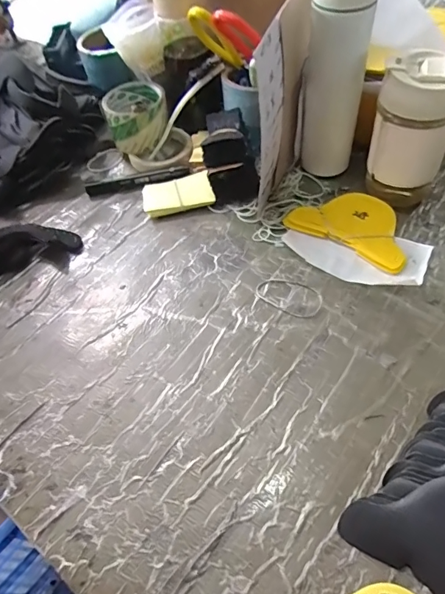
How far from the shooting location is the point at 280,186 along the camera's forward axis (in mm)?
560

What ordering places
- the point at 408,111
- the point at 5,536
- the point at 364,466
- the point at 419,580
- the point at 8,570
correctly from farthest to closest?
1. the point at 8,570
2. the point at 5,536
3. the point at 408,111
4. the point at 364,466
5. the point at 419,580

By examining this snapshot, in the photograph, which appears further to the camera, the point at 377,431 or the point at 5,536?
the point at 5,536

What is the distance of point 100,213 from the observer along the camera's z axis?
582 millimetres

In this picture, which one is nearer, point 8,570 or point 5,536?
point 5,536

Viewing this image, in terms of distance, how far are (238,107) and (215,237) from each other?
16.6 cm

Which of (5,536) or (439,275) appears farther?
(5,536)

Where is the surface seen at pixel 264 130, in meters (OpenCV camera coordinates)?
(0.044, -0.171, 0.446)

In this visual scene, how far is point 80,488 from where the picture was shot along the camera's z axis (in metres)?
0.365

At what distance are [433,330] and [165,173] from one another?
390 millimetres

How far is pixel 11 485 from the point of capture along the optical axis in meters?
0.371

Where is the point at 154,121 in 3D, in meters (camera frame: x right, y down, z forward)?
(-0.094, -0.242, 0.600)

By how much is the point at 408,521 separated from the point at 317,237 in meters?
0.302

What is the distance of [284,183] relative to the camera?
561 millimetres

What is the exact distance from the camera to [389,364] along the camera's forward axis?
1.336ft

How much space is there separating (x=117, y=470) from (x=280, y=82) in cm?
40.3

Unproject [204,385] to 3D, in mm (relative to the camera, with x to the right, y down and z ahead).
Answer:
(-17, 84, 416)

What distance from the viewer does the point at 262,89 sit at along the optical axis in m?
0.411

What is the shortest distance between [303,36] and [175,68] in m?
0.198

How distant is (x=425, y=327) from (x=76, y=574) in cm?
37.1

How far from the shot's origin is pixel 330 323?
44.1 centimetres

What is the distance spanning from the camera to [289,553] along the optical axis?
32.5 centimetres

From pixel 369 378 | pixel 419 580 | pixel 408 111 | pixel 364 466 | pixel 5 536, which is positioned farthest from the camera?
pixel 5 536
